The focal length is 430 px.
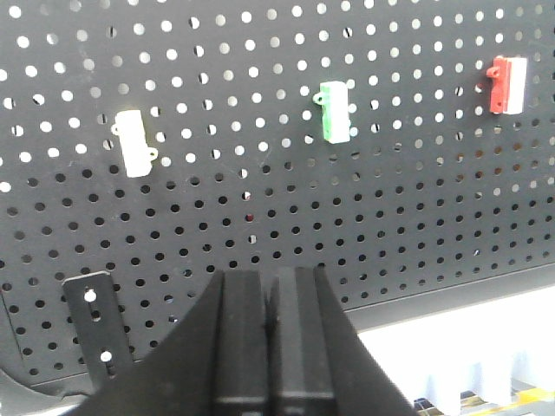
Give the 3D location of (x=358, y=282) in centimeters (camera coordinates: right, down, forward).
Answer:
(6.9, 7.1, 32.9)

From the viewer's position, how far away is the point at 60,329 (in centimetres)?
29.2

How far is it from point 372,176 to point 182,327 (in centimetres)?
24.5

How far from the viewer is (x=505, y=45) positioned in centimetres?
30.6

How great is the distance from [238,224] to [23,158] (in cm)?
14.0

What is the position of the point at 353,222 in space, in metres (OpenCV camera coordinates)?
(0.063, 0.024, 0.316)

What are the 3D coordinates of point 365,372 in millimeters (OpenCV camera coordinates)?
(16, 31, 73)

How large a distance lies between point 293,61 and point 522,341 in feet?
0.926

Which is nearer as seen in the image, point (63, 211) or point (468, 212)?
point (63, 211)

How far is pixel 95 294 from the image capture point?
288mm

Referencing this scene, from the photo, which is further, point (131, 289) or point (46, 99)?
point (131, 289)

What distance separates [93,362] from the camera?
297mm

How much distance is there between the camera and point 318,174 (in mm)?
301

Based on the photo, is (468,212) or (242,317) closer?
(242,317)

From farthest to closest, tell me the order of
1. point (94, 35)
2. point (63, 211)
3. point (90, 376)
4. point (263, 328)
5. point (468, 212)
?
point (468, 212) > point (90, 376) > point (63, 211) > point (94, 35) > point (263, 328)

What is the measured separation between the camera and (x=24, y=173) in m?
0.264

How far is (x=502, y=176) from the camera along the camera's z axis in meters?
0.332

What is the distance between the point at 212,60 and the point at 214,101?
0.084 feet

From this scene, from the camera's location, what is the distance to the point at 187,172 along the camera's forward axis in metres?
0.283

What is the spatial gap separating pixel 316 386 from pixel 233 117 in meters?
0.227

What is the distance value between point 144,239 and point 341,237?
14.1 cm

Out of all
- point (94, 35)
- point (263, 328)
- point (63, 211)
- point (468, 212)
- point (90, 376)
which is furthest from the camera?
point (468, 212)

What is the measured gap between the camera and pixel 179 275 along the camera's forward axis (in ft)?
0.983
